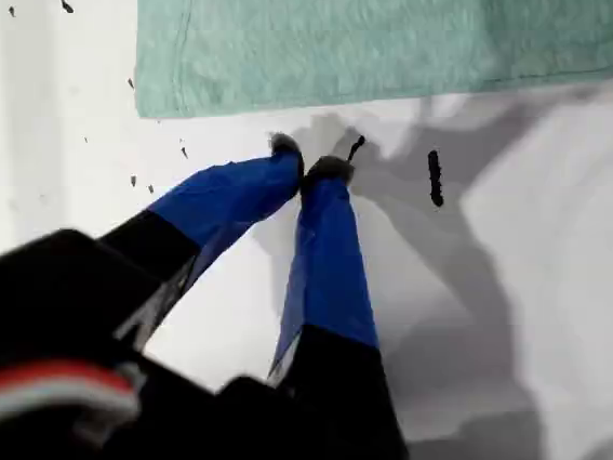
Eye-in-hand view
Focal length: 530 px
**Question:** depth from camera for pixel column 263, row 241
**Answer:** Looks like 8.2 in.

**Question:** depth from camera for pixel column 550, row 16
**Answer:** Looks like 5.5 in.

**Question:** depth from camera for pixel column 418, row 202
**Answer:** Looks like 6.8 in.

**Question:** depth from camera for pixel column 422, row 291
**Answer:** Looks like 7.1 in.

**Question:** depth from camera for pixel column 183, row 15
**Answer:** Looks like 7.7 in.

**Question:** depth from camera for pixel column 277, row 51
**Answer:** Looks like 7.1 in.

